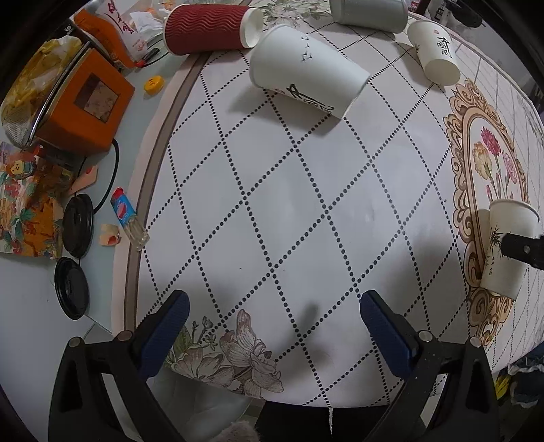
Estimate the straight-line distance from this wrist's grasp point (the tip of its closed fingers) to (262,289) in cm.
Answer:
3.7

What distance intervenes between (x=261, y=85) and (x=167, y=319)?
7.57 inches

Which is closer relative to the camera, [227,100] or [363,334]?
[363,334]

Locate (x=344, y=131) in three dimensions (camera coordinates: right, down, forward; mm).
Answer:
(65, -90, 170)

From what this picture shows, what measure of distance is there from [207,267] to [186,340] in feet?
0.26

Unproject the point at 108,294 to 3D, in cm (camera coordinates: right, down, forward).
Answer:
(-20.4, 8.1, 18.9)

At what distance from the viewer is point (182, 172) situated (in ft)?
0.60

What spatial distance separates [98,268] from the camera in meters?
0.19

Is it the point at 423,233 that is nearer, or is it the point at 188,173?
the point at 423,233

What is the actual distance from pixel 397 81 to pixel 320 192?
0.598 feet

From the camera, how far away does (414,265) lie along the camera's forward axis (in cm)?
15.0

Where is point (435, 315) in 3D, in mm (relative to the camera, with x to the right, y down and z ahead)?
(154, 82, 141)

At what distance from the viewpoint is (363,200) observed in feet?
0.53

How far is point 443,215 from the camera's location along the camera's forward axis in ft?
0.49

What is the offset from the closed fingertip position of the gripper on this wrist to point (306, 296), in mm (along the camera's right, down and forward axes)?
(27, 20, 29)

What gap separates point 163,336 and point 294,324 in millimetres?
110

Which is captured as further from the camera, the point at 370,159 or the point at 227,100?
the point at 227,100

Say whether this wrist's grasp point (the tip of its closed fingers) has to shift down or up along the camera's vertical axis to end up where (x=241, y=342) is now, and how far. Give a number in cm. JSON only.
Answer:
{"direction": "down", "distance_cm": 6.4}

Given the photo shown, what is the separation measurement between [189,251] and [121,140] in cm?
19.7

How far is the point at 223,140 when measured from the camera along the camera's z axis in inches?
7.18

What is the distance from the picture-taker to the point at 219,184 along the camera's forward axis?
178 mm

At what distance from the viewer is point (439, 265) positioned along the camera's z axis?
14.6 centimetres

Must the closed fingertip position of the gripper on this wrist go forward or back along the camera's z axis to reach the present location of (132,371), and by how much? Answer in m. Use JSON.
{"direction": "back", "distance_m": 0.085}

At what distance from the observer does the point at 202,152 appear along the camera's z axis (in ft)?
0.60

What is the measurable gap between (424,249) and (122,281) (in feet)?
1.00
